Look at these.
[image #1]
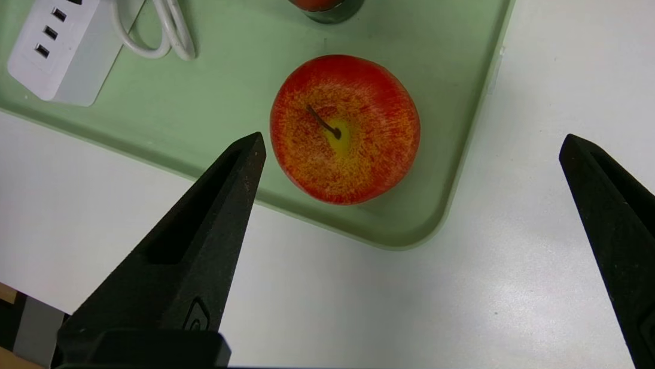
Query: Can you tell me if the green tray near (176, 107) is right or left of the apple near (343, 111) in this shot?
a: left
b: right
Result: a: left
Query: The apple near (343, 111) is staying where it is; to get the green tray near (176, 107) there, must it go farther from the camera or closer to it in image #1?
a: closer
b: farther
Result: a: closer
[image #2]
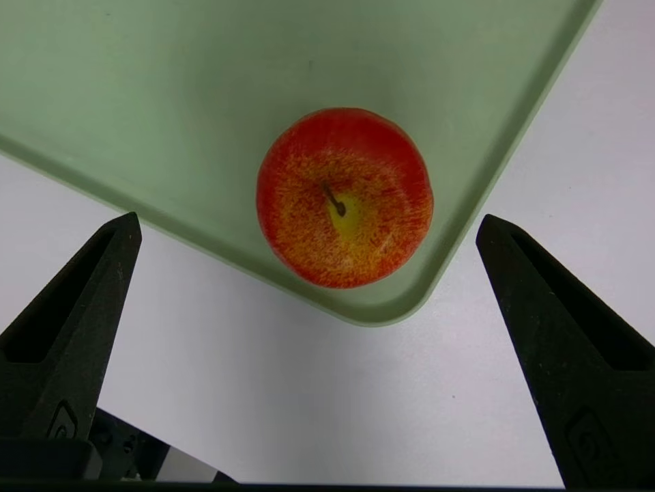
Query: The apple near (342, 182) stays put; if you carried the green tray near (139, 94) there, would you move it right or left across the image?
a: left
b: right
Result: b: right
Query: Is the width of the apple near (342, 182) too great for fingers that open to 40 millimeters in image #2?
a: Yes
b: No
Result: a: Yes
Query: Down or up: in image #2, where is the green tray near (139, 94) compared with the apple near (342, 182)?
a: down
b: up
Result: b: up
